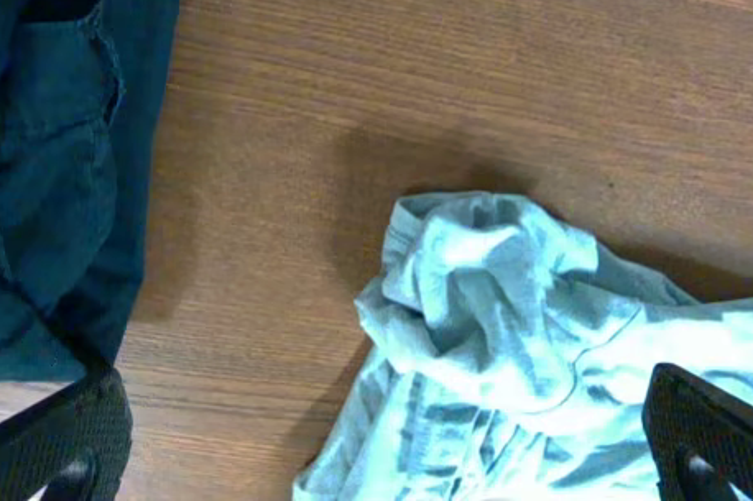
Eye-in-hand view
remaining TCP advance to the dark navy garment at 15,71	13.0 centimetres.
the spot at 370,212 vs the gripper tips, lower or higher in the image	Higher.
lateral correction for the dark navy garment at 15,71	Left.
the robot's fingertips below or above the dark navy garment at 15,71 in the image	Below.
